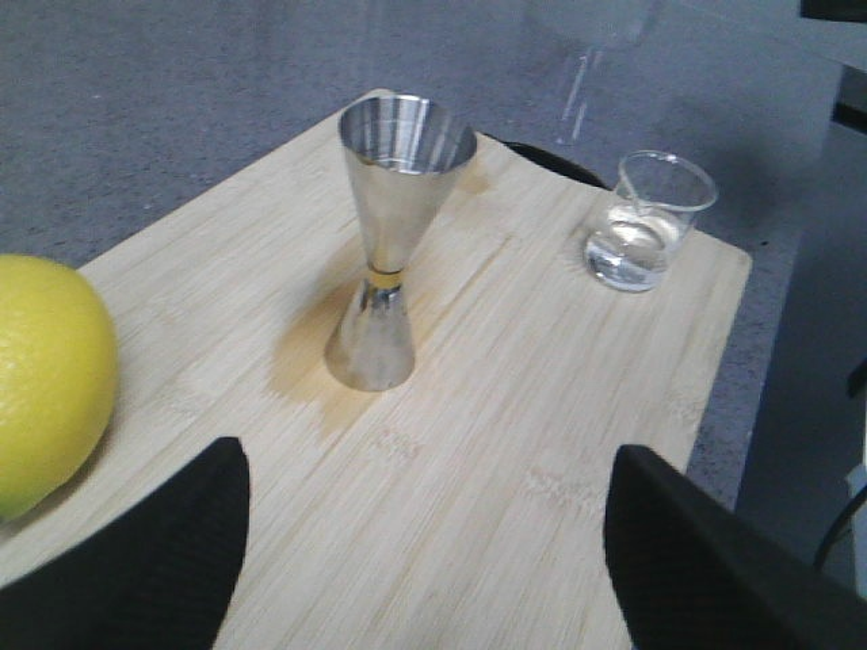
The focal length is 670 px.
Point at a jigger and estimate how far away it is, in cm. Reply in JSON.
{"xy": [386, 244], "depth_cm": 24.1}
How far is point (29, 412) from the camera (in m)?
0.20
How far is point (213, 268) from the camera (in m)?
0.32
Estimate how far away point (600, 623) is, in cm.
23.4
